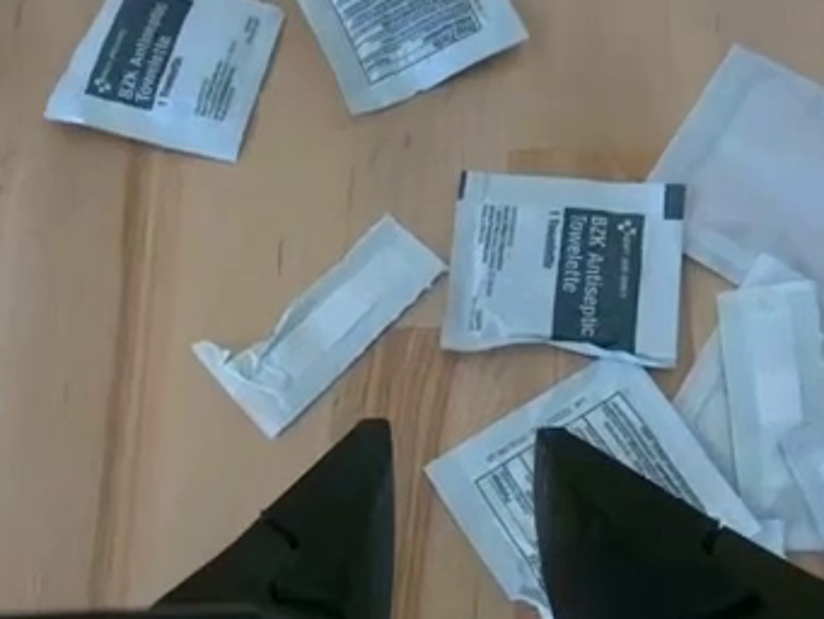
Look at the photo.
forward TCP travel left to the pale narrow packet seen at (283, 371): 8.2 centimetres
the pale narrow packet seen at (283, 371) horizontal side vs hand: Left
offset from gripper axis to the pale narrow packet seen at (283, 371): Left by 3.9 centimetres, down by 2.3 centimetres
